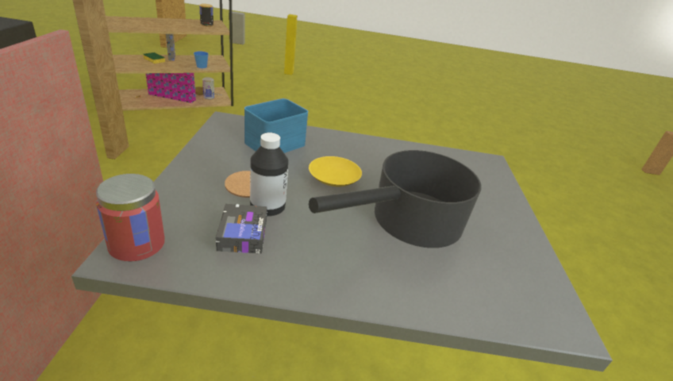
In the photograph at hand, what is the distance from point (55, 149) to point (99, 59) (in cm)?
87.0

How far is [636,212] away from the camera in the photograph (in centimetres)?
208.9

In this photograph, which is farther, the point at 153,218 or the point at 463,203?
the point at 463,203

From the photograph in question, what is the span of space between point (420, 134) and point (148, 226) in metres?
2.18

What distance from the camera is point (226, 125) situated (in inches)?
37.81

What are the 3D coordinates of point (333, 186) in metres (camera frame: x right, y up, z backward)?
(-0.005, 0.008, -0.777)

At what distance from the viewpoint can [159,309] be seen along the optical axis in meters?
1.24

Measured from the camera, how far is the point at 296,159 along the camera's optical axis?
34.13 inches

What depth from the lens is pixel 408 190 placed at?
2.657ft

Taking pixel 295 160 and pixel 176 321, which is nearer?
pixel 295 160

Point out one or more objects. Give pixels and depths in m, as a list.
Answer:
- bowl [335,171]: 0.841 m
- box [241,228]: 0.618 m
- pot [411,209]: 0.647 m
- bin [283,127]: 0.846 m

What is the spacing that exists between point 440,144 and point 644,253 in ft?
3.75

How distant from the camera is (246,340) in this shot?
3.908ft

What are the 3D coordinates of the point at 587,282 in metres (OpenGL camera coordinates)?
(0.987, -0.360, -1.595)

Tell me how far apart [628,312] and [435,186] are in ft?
3.96

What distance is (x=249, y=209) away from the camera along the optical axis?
0.66m

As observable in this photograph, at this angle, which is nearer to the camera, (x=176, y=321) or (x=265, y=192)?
(x=265, y=192)

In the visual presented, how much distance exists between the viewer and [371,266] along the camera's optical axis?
24.72 inches
